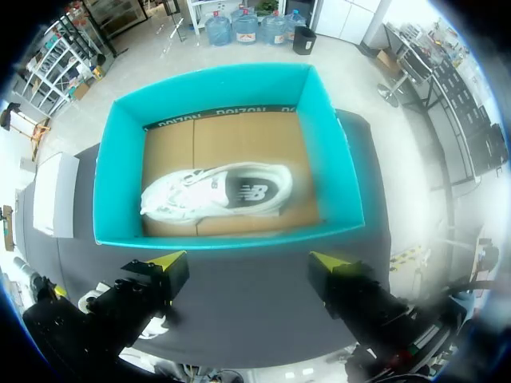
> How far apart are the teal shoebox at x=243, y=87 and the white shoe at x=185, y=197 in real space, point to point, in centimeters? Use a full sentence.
The actual distance between the teal shoebox at x=243, y=87 and the white shoe at x=185, y=197 is close to 23.3 centimeters.
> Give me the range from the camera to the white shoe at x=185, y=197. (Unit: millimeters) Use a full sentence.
The distance between the lens and the white shoe at x=185, y=197 is 249 millimeters.
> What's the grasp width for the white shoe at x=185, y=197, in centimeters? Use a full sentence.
The real-world width of the white shoe at x=185, y=197 is close to 7.2 centimeters.
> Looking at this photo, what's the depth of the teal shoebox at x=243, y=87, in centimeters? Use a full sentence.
In this image, the depth of the teal shoebox at x=243, y=87 is roughly 28.2 centimeters.
